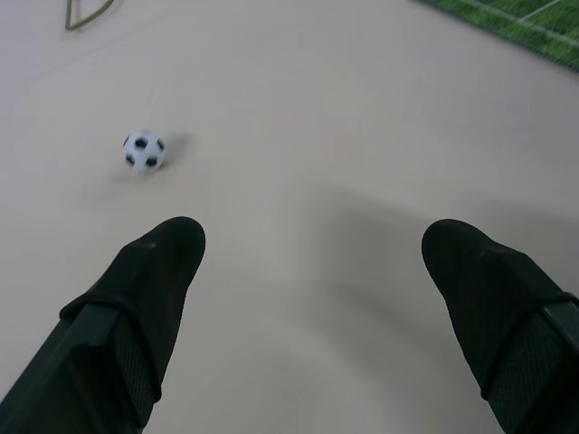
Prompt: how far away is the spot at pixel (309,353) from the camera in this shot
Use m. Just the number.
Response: 0.103

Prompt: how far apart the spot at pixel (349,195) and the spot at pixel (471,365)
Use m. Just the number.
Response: 0.089

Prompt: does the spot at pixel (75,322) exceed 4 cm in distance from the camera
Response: yep

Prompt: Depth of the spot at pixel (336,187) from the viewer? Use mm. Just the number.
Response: 160

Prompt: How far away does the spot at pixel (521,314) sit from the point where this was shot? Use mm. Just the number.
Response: 64

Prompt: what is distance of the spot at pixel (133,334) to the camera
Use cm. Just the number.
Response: 6.4

